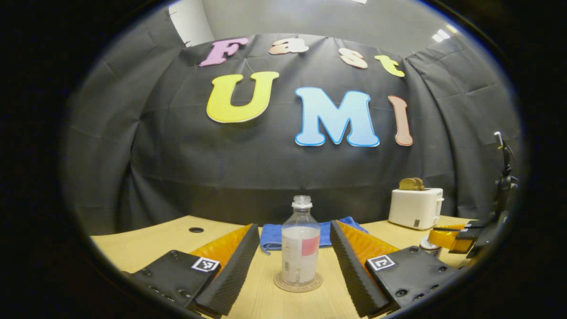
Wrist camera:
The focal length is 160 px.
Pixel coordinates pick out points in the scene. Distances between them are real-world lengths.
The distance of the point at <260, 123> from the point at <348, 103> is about 398 mm.
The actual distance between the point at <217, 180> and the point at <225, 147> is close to 153 mm.
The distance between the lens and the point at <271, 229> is 489 mm.
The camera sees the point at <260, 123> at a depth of 591 mm.
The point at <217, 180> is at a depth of 575 mm.
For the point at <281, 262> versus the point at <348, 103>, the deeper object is the point at <348, 103>.
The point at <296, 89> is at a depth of 613 mm.
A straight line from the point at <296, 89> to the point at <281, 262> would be 724 mm long.
